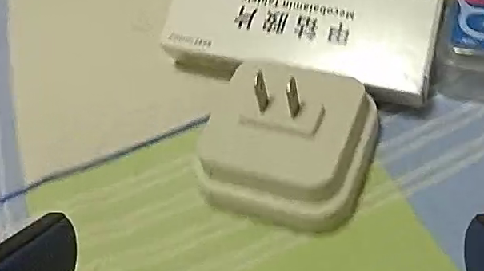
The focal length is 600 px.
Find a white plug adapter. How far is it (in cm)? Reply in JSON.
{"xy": [291, 156], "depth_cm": 21.3}
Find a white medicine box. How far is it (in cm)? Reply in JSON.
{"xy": [311, 4], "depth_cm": 25.4}
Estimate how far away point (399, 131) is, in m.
0.244
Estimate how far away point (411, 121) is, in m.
0.247
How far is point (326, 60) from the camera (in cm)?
24.4
